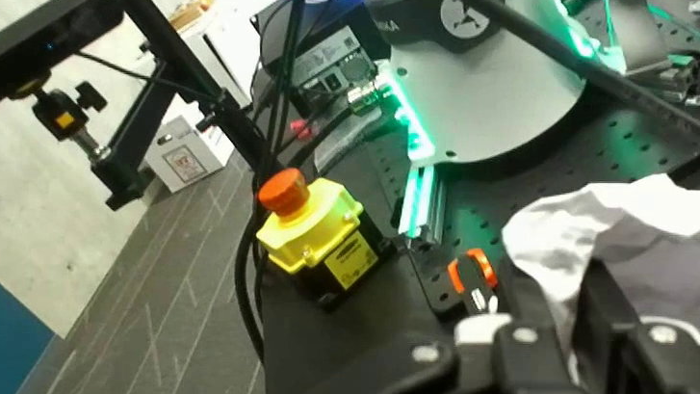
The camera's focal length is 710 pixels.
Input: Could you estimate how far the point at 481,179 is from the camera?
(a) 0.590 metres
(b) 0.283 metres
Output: a
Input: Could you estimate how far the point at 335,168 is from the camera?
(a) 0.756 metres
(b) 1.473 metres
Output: a
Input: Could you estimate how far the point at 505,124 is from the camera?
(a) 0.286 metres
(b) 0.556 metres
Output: b
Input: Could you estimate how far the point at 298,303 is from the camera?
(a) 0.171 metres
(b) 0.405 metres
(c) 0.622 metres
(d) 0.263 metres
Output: c
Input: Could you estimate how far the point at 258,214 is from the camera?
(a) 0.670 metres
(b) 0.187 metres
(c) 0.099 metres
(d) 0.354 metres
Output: a
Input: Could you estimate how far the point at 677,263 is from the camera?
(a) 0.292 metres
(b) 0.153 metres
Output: b
